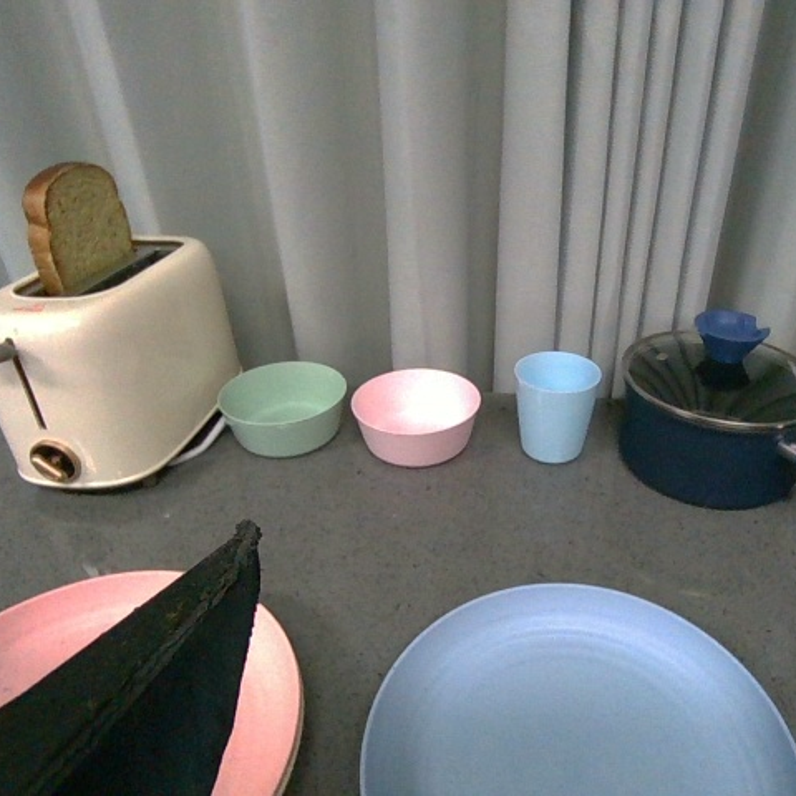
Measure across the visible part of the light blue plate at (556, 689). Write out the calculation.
Real span ≈ 21.3 cm
Edges: (380, 689), (763, 689)
Span in the image = 763 − 380 = 383 px
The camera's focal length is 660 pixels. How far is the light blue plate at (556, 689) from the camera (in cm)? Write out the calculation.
Depth = focal length × real span / span in the image = 660 × 21.3 / 383 = 36.7 cm
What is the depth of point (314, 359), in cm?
70.4
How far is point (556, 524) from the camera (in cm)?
52.4
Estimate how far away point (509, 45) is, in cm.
53.3
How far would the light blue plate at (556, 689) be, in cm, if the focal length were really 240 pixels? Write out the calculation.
Depth = focal length × real span / span in the image = 240 × 21.3 / 383 = 13.3 cm
